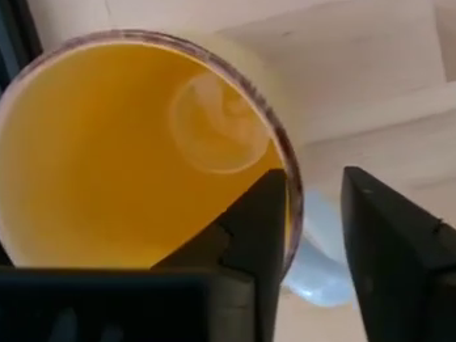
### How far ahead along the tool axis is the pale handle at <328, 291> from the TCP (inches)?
0.4

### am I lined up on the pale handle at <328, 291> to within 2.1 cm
nope

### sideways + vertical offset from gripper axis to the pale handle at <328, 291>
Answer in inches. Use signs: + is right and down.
(0.3, 1.7)

